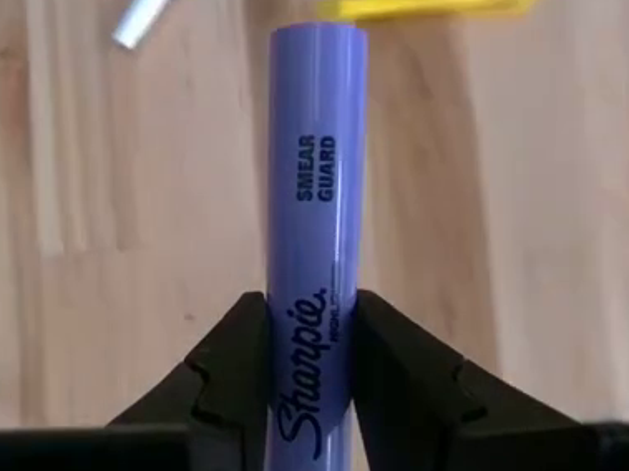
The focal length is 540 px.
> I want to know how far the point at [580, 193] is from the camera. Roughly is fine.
About 22 cm.
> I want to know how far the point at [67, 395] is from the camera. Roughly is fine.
About 20 cm.
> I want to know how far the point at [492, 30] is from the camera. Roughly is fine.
About 22 cm.
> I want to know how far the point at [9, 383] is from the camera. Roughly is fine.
About 20 cm.
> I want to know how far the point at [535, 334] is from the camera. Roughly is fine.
About 22 cm.
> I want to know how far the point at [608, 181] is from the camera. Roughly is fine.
About 22 cm.
